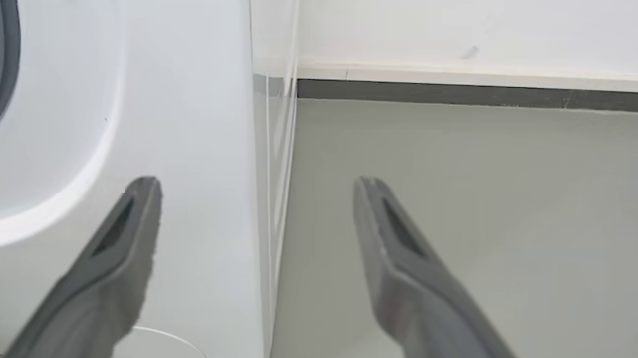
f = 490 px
the spot at 420,266/the spot at 574,263 closer to camera	the spot at 420,266
larger camera distance the spot at 630,126 or the spot at 87,298	the spot at 630,126
the spot at 630,44 z distance from camera	0.86m
depth at the spot at 373,37	0.87m
the spot at 463,152 depth value	0.86m
line length the spot at 574,263 to the spot at 630,44	0.41m
